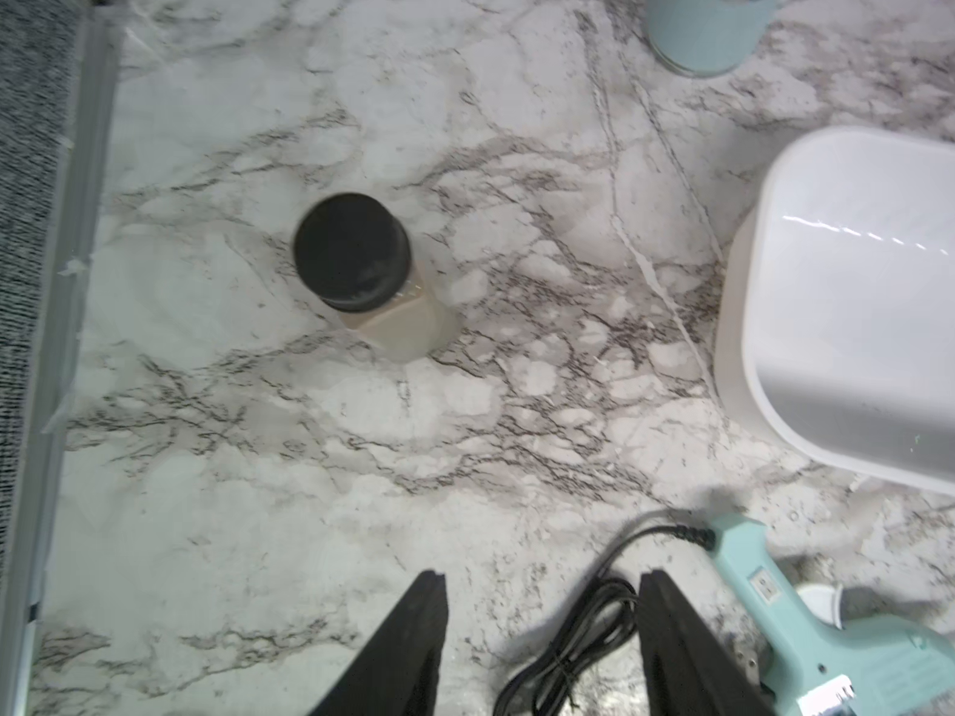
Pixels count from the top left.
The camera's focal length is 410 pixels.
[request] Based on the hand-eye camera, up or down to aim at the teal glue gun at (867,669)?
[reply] down
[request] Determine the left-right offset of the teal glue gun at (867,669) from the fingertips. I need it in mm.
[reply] 169 mm right
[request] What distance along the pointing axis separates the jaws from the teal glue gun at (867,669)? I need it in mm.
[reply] roughly 55 mm
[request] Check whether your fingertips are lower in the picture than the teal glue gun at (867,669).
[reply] no
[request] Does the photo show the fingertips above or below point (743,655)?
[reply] above
